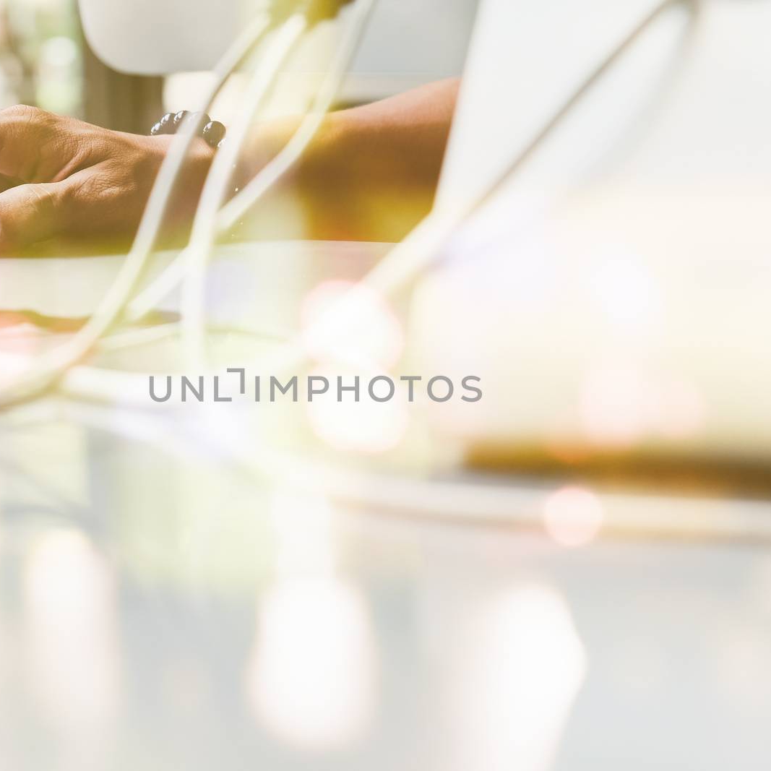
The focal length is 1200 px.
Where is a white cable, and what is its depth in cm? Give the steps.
Pixel: (137, 250)
Opposite edges: (2, 406), (266, 14)
Span in pixels = √((266 - 2)² + (406 - 14)²) = 473 px
Physical span ≈ 16.7 cm
Depth = focal length × physical span / span in pixels = 1200 × 16.7 / 473 = 42.4 cm
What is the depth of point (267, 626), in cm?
30.8
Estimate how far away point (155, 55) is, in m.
0.610
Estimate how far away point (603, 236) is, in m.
0.337
